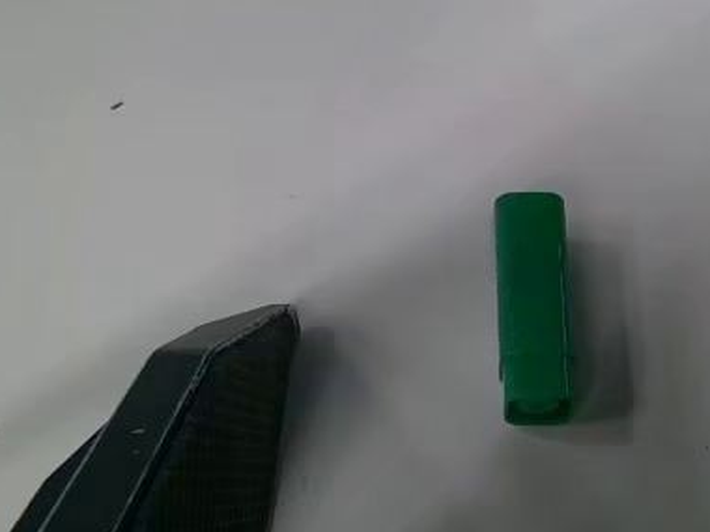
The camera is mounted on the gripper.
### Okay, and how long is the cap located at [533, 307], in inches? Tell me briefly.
At full length, the cap located at [533, 307] measures close to 1.3 inches.

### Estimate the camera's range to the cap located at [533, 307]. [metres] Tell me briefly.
Seen from the camera, the cap located at [533, 307] lies at a depth of 0.097 metres.

